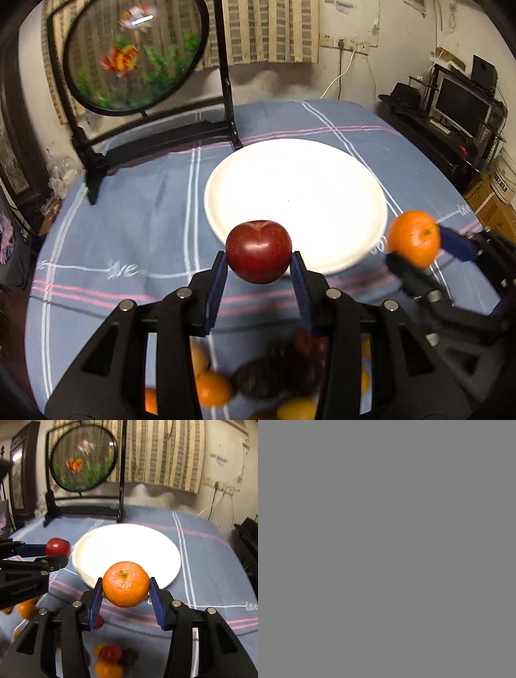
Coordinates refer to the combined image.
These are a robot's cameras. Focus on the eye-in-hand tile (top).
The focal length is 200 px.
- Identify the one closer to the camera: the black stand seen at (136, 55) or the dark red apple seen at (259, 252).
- Closer: the dark red apple
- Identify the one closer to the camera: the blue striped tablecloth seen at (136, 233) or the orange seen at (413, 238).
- Closer: the orange
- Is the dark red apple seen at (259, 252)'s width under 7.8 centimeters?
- Yes
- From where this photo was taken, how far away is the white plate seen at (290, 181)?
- Estimated at 31.3 centimeters.
